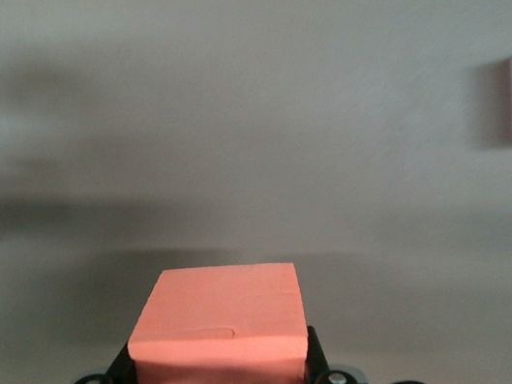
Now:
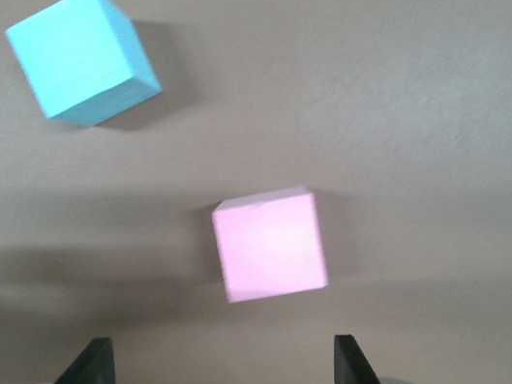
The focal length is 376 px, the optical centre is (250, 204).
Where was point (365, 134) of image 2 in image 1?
out of view
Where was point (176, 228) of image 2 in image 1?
[461, 84]
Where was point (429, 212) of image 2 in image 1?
out of view
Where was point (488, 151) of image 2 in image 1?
out of view
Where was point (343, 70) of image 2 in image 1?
out of view
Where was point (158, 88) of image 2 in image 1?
out of view
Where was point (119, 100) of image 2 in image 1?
out of view
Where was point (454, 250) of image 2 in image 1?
out of view
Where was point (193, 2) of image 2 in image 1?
out of view
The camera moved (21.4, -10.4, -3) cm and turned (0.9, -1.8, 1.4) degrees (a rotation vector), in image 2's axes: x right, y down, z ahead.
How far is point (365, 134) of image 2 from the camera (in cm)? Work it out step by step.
Same point in image 1: out of view, so can't triangulate
Depth ≈ 27.5 cm
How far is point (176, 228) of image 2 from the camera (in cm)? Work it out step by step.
Same point in image 1: (461, 84)
Lens distortion: small
With the camera's turn undone = (461, 84) rotated by (-0.9, 1.8, -1.4) degrees = (473, 83)
Disparity in x = 473 - 176 = 297 px
Pixels from centre = 473 - 250 = 223 px
Depth = (focal length · move right - pixels from centre · move ahead) / disparity = (376 · 21.4 - 223 · (-3)) / 297 = (8046.4 - (-669)) / 297 = 8715.4 / 297 = 29.3 cm
